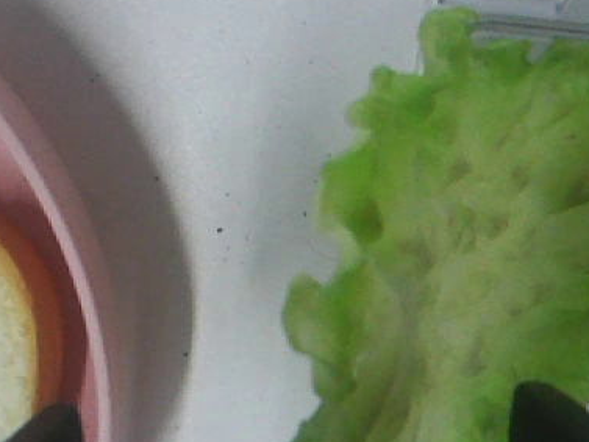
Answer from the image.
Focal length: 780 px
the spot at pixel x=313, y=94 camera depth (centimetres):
18
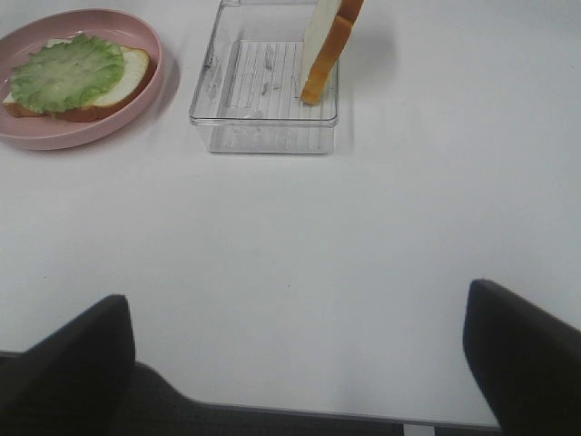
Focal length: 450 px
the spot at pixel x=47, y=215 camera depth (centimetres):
40
